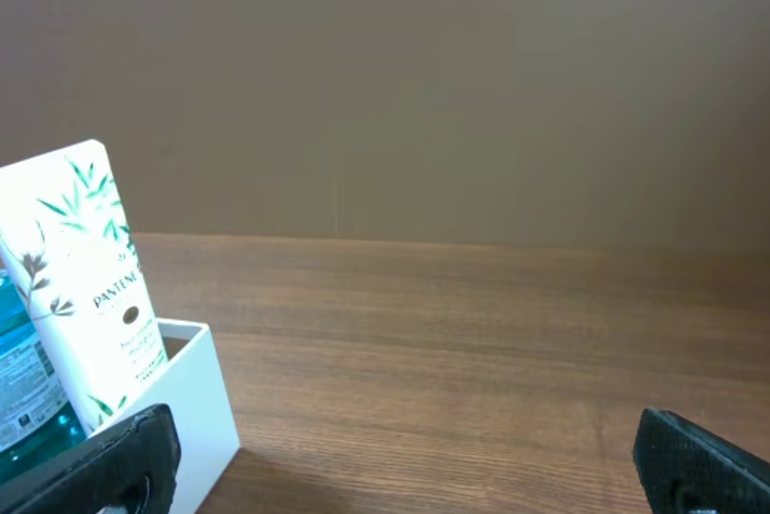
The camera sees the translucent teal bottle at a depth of 28 centimetres.
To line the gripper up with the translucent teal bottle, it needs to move 24 centimetres left.
